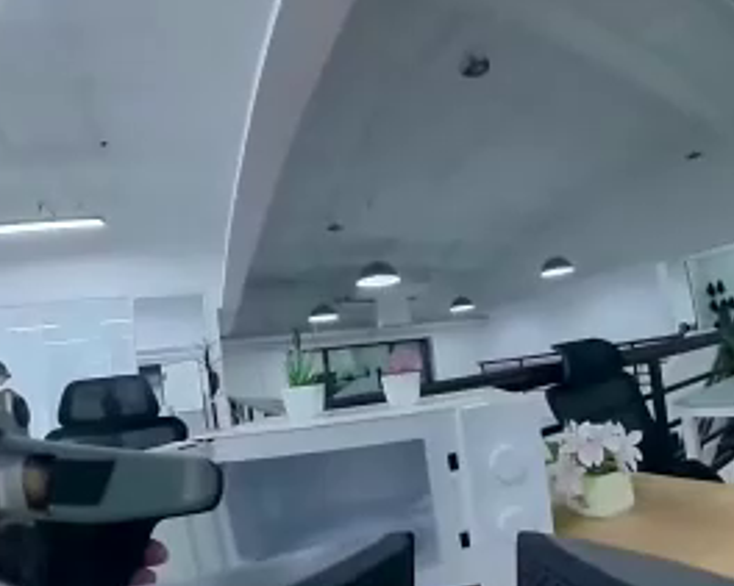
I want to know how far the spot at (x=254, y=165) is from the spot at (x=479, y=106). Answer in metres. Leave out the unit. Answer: 2.006
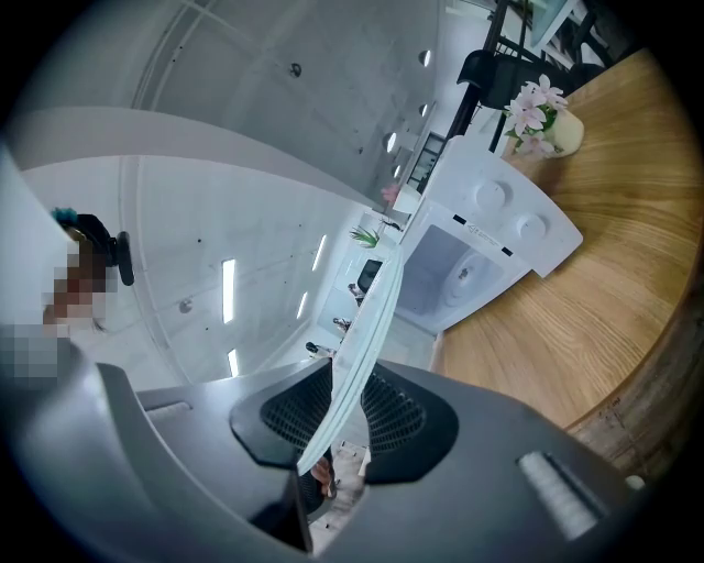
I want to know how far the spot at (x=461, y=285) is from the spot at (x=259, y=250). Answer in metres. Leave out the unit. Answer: 3.482
